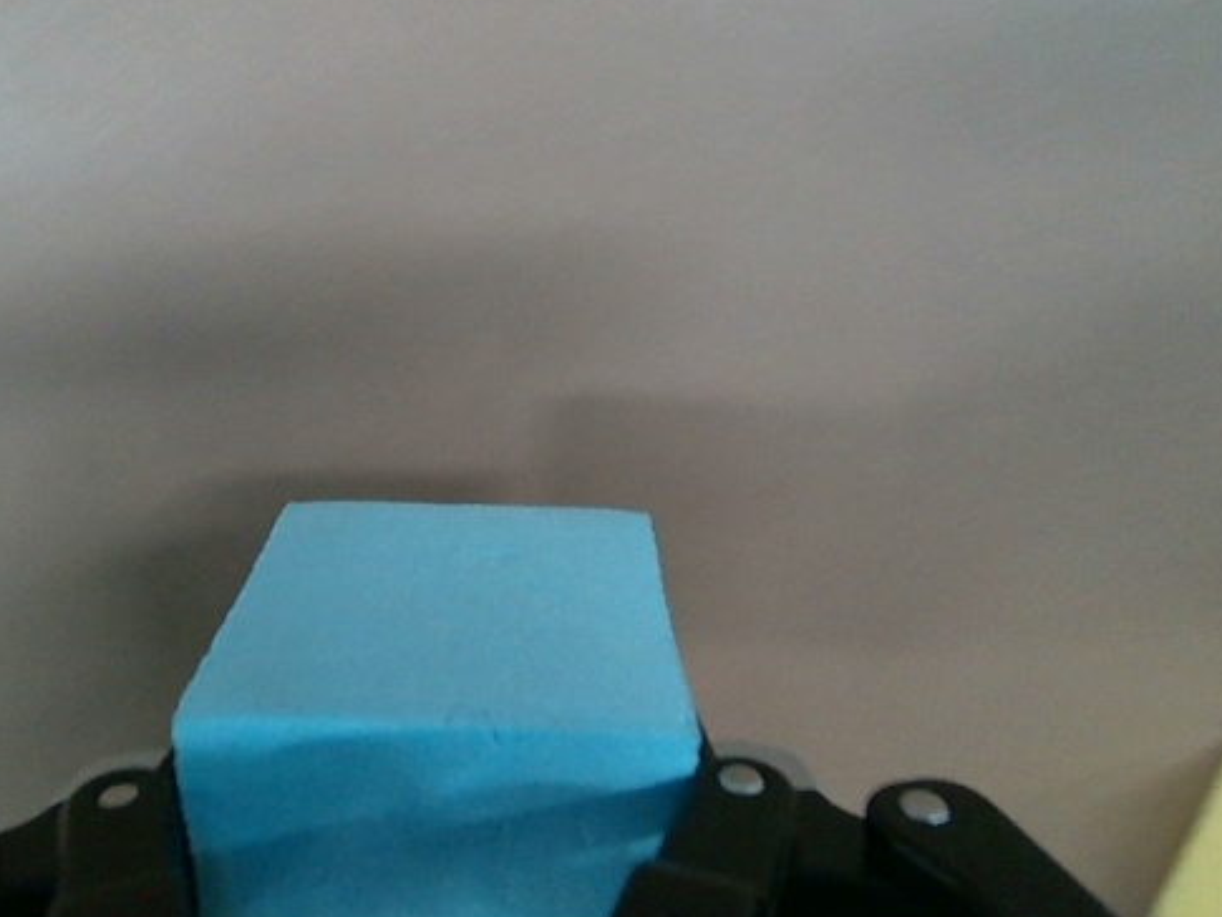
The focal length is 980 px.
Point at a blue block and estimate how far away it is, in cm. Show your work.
Pixel: (439, 724)
Edges: (177, 715), (694, 715)
Apparent size = 694 - 177 = 517 px
Physical size ≈ 5.9 cm
Distance = focal length × physical size / apparent size = 980 × 5.9 / 517 = 11.2 cm
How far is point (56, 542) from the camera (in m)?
0.25
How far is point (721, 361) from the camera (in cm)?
22.3
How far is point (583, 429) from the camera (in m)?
0.23
